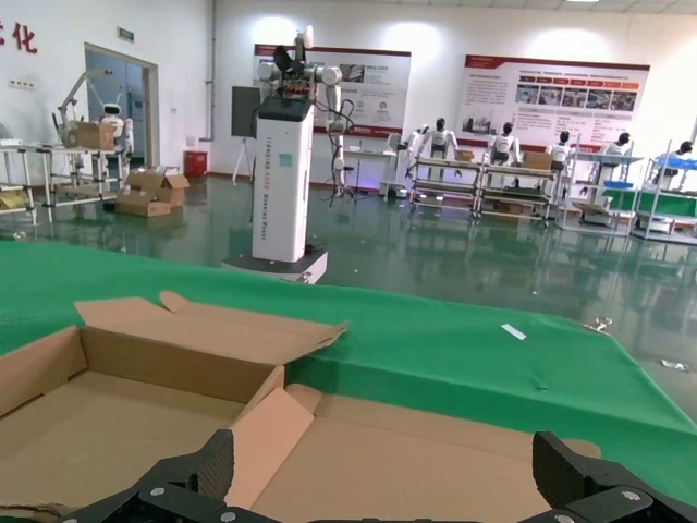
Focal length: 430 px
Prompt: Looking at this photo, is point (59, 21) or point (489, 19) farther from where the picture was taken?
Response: point (489, 19)

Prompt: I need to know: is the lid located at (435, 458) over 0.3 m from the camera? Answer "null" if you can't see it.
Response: yes

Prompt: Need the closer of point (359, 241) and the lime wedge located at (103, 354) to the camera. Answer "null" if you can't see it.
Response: null

